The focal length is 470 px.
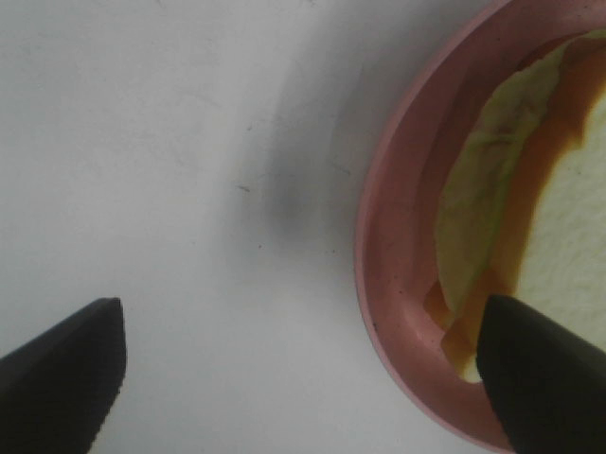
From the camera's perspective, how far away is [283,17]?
19.3cm

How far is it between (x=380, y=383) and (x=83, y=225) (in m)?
0.160

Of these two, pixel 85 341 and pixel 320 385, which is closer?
pixel 85 341

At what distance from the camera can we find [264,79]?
19.9cm

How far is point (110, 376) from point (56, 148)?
12.6cm

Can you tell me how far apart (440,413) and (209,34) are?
19.1 centimetres

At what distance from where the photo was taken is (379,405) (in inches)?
9.50

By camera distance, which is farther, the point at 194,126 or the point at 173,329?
the point at 173,329

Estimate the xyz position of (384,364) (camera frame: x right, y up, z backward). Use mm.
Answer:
(36, -67, -206)

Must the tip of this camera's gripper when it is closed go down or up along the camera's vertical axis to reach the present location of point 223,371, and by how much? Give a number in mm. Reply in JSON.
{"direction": "down", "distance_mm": 48}

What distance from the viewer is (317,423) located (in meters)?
0.242

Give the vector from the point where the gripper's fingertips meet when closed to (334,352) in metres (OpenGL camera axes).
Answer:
(0.015, -0.039, -0.112)

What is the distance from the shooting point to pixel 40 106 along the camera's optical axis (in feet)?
0.645

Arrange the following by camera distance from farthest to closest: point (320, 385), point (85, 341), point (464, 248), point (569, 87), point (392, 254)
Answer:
point (320, 385) → point (392, 254) → point (464, 248) → point (569, 87) → point (85, 341)

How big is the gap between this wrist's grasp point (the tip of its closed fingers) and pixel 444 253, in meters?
0.098

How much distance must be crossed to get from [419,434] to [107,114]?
21.7cm

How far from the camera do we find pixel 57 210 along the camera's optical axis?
208 mm

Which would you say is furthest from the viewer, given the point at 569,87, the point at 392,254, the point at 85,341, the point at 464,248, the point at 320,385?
the point at 320,385

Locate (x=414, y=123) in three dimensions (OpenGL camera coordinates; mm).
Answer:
(47, 36, -199)

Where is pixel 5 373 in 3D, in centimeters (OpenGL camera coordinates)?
(-5.0, -2.8, -8.1)

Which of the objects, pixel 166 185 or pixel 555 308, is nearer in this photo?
pixel 555 308

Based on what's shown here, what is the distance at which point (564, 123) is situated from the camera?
162 millimetres

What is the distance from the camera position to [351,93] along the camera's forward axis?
0.202 meters

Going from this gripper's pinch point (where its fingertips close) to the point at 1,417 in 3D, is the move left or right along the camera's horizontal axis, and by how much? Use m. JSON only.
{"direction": "left", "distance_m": 0.046}

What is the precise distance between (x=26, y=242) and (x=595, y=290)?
23.1 centimetres

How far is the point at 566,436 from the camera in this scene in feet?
0.287

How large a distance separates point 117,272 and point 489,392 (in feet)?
0.540
